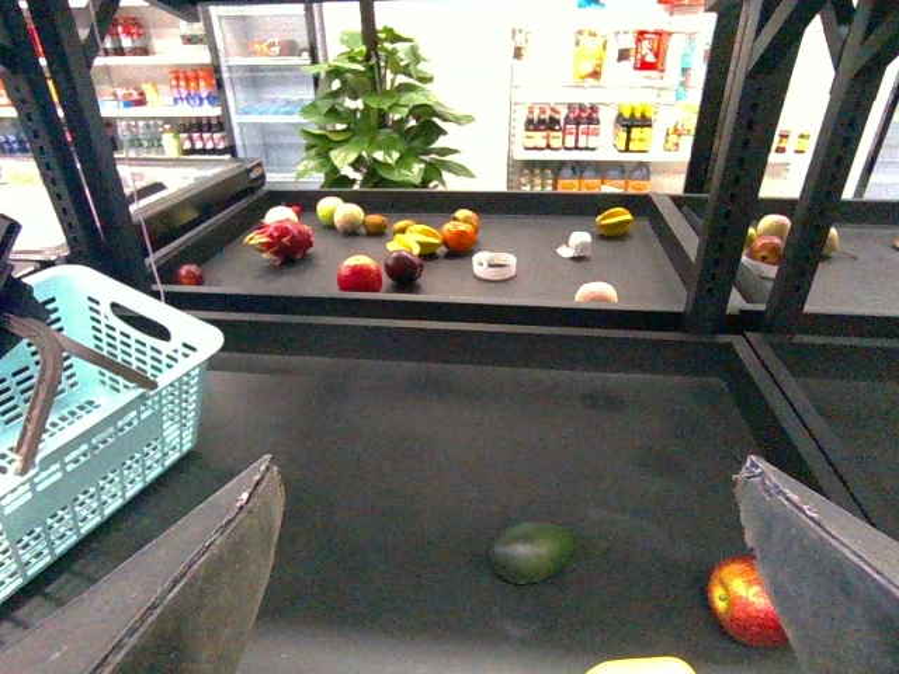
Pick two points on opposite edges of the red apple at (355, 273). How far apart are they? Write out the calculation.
True size ≈ 8.8 cm
Endpoints: (337, 273), (381, 273)
Size in pixels = 381 − 337 = 44 px
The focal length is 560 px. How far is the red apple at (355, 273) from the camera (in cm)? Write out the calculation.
Distance from the camera = focal length × true size / size in pixels = 560 × 8.8 / 44 = 112.0 cm
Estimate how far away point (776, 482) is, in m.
0.089
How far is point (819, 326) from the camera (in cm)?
95.6
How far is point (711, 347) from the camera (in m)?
0.888
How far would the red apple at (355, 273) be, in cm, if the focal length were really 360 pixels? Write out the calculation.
Distance from the camera = focal length × true size / size in pixels = 360 × 8.8 / 44 = 72.0 cm
